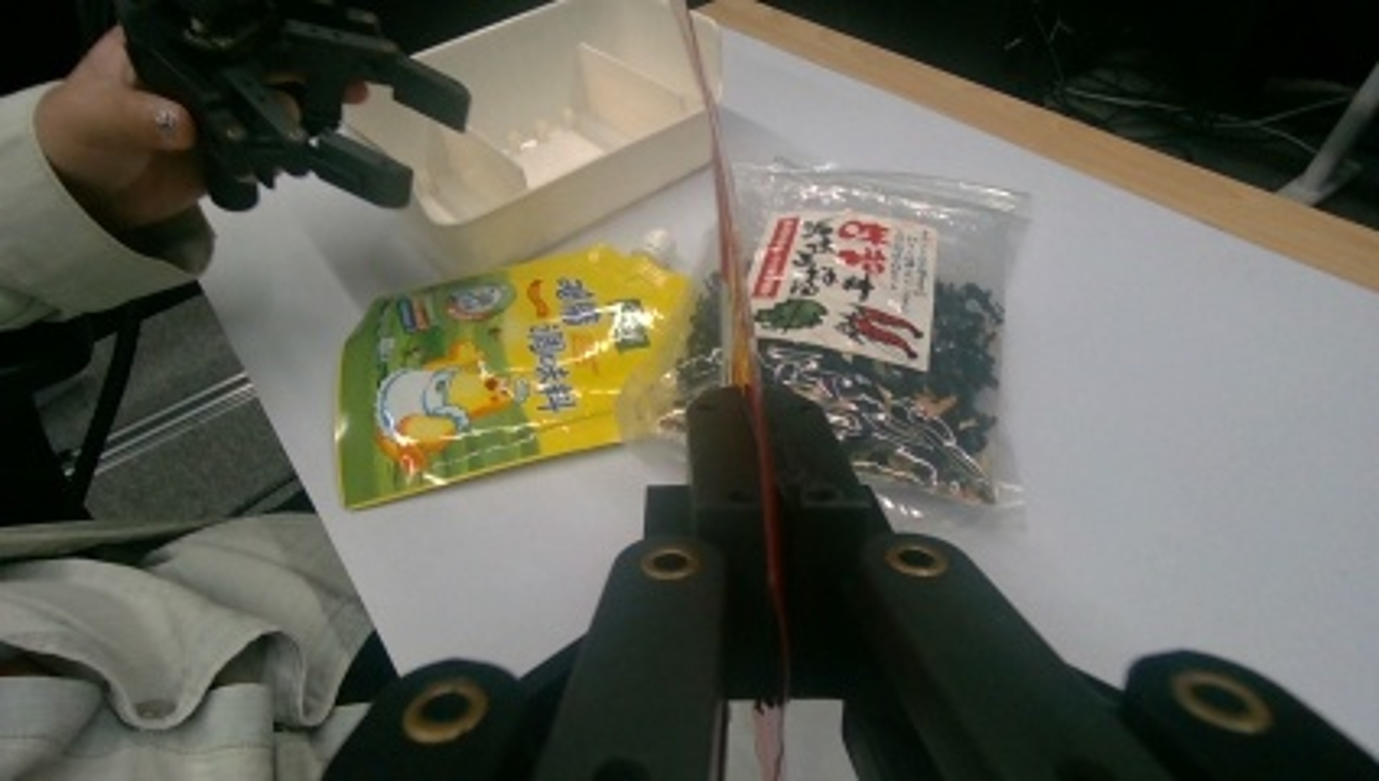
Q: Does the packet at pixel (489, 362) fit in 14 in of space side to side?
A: Yes
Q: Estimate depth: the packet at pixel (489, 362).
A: Estimated at 37.1 cm.
